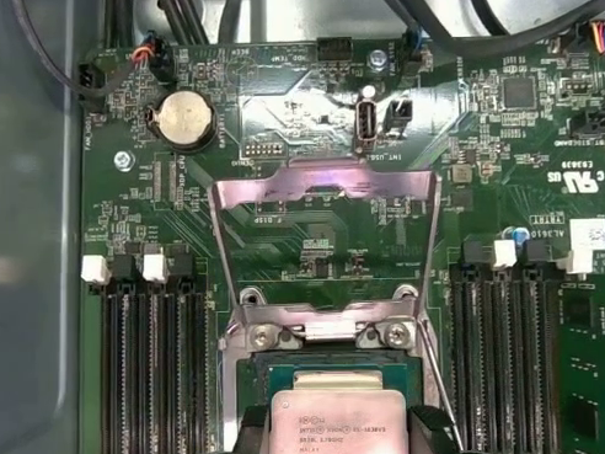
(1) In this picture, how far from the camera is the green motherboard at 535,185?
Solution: 17.5 cm
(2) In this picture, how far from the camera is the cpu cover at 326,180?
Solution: 17.9 cm
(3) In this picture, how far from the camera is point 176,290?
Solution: 17.3 cm
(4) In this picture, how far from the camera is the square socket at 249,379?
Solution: 17.0 cm
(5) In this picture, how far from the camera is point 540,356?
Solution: 16.6 cm
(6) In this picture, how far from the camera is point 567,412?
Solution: 15.6 cm
